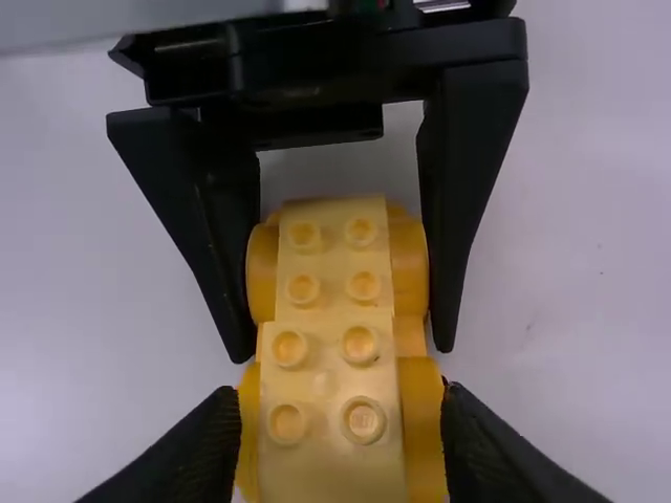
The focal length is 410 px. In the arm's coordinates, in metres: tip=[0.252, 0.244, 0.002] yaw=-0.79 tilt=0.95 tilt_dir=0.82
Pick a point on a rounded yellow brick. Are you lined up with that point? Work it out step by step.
Rounded yellow brick: at (364, 418)
Going straight down, the gripper lands at: (339, 407)
Offset right in the image ≈ 0.006 m
Offset up in the image ≈ -0.003 m
Image right, in the arm's axes = (cos(yaw), sin(yaw)) = (cos(-0.79), sin(-0.79)) = (0.704, -0.710)
Image up, in the arm's axes = (-sin(yaw), cos(yaw)) = (0.710, 0.704)
Move = offset right × image right + offset up × image up = 0.006 × (0.704, -0.710) + (-0.003) × (0.710, 0.704) = (0.002, -0.006) m
Goal = tip + move = (0.252, 0.244) + (0.002, -0.006) = (0.254, 0.238) m
Distance to move = √(0.002² + (-0.006)²) = 0.006 m
Lined up (within 0.02 m)? 0.006 < 0.02, so yes
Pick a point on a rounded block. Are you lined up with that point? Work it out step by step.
Rounded block: at (360, 345)
Going straight down, the gripper lands at: (339, 407)
Offset right in the image ≈ 0.006 m
Offset up in the image ≈ 0.014 m
Image right, in the arm's axes = (cos(yaw), sin(yaw)) = (cos(-0.79), sin(-0.79)) = (0.704, -0.710)
Image up, in the arm's axes = (-sin(yaw), cos(yaw)) = (0.710, 0.704)
Move = offset right × image right + offset up × image up = 0.006 × (0.704, -0.710) + 0.014 × (0.710, 0.704) = (0.014, 0.006) m
Goal = tip + move = (0.252, 0.244) + (0.014, 0.006) = (0.266, 0.250) m
Distance to move = √(0.014² + 0.006²) = 0.015 m
Lined up (within 0.02 m)? 0.015 < 0.02, so yes
